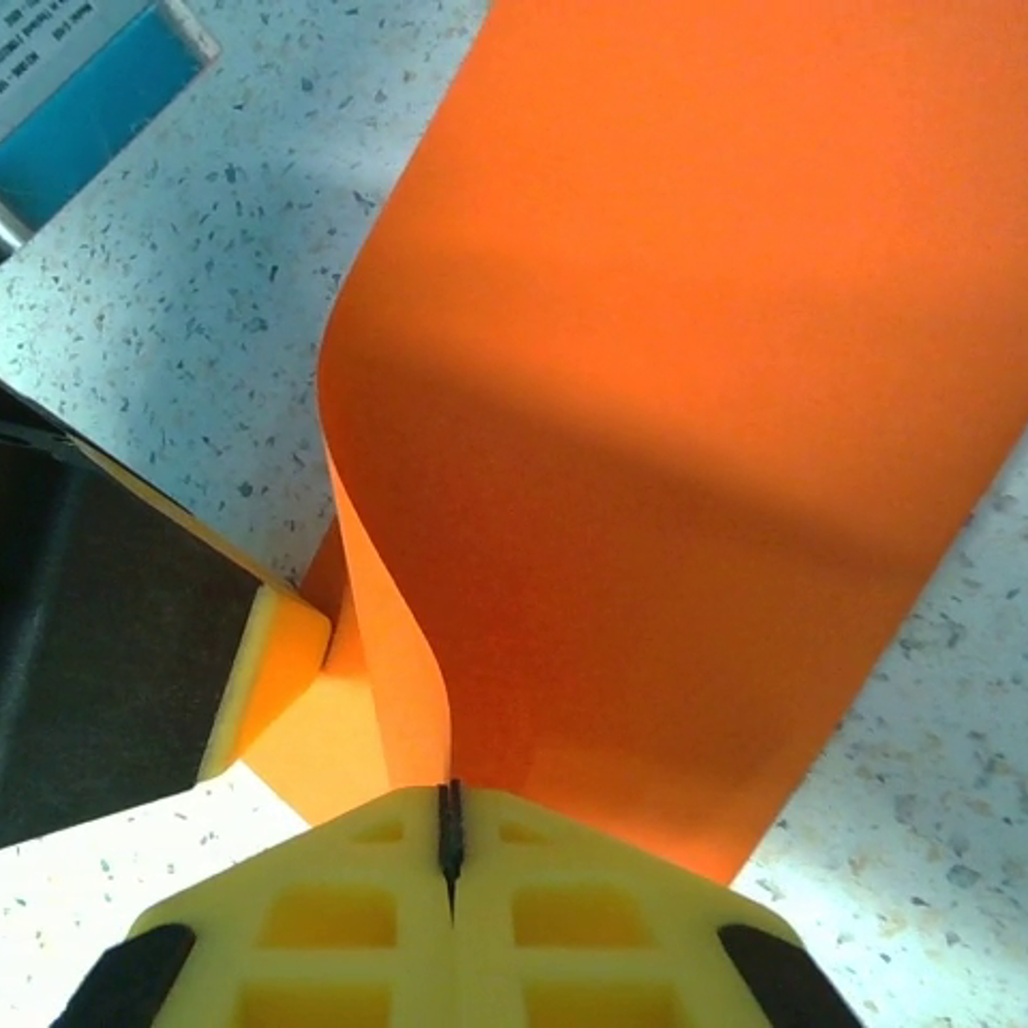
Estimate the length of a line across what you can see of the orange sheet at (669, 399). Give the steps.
Real span ~ 12.2 cm
Edges: (327, 337), (1001, 460)
Span in the image = sqrt((1001 - 327)**2 + (460 - 337)**2) = 685 px
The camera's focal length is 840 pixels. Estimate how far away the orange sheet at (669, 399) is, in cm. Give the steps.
Distance from the camera = focal length * real span / span in the image = 840 * 12.2 / 685 = 15.0 cm
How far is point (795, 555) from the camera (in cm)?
12.8
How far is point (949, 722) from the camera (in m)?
0.119
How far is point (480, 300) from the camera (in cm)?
15.9
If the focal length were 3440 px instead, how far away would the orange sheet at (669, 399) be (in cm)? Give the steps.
Distance from the camera = focal length * real span / span in the image = 3440 * 12.2 / 685 = 61.3 cm
